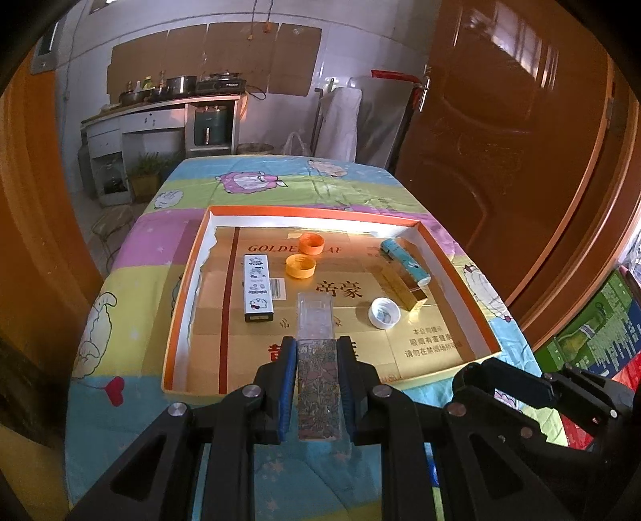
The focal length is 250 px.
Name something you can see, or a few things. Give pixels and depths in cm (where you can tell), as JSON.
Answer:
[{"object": "gold box", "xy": [401, 285], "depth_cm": 25.6}, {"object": "teal tube", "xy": [405, 261], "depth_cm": 29.2}, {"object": "flowered insert", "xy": [317, 385], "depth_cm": 11.0}, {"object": "orange-rimmed tray", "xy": [191, 281], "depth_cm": 21.1}, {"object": "brown door", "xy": [521, 160]}, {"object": "white printed box", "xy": [259, 289], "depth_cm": 21.7}]

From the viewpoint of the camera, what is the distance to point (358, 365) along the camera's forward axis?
0.096 meters

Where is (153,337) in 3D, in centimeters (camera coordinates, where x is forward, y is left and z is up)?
(17.7, 14.5, -5.0)

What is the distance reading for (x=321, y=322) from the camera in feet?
0.424

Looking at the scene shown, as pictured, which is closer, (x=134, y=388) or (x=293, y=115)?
(x=134, y=388)

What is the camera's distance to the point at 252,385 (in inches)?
3.25

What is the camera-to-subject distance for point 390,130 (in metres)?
1.266

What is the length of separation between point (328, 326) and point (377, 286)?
0.499ft

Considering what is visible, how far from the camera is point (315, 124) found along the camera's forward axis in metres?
1.718

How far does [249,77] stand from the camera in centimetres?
136.3

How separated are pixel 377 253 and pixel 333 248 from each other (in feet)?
0.196

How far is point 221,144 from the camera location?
4.596 ft

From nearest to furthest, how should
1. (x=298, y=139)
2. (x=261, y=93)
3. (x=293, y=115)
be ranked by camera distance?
(x=298, y=139)
(x=261, y=93)
(x=293, y=115)

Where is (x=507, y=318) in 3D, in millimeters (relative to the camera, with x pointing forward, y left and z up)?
(279, -278, -56)

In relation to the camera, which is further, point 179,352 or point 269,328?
point 269,328

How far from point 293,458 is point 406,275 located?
21.3 centimetres

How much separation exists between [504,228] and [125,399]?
794 mm

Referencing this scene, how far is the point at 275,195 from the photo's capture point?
1.272 feet
